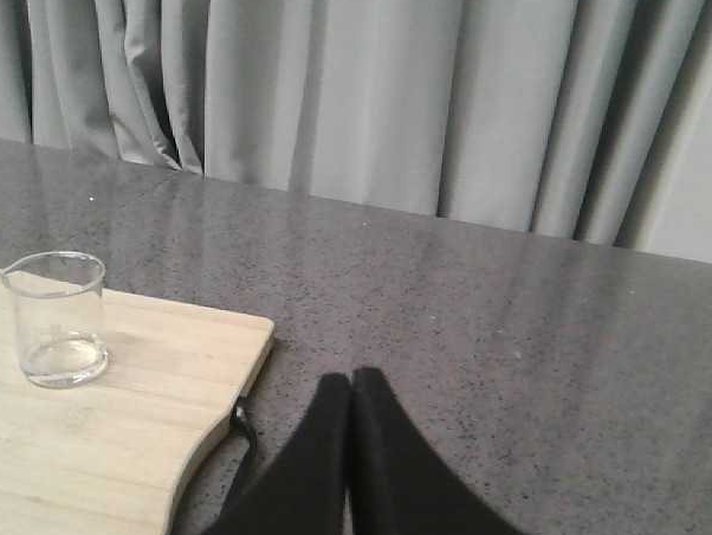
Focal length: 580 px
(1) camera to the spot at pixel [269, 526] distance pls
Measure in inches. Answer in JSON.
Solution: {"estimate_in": 3}
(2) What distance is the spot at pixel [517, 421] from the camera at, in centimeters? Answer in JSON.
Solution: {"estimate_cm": 37}
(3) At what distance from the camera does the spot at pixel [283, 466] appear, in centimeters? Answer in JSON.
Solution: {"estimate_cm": 8}
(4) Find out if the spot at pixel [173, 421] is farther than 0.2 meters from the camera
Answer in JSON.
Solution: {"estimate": true}
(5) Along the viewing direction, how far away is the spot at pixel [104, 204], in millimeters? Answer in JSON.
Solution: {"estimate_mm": 600}
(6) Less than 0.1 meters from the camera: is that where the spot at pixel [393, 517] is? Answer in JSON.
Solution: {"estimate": true}
